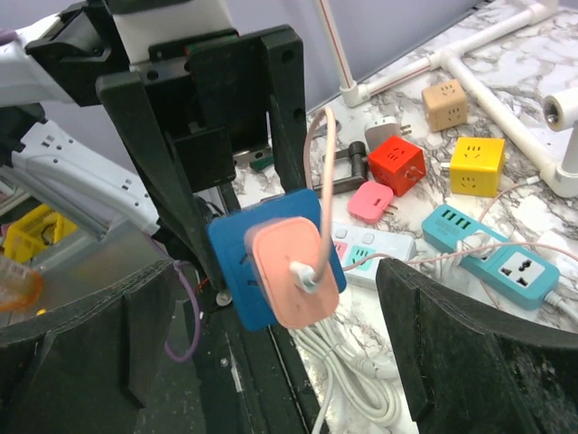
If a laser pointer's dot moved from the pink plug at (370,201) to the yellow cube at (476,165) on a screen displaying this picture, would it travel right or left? right
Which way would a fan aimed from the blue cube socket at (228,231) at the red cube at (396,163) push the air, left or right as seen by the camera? right
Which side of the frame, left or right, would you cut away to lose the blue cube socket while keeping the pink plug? left
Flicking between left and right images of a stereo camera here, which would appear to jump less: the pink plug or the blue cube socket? the pink plug
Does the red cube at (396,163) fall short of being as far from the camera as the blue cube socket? no
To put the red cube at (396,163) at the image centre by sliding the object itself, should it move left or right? left
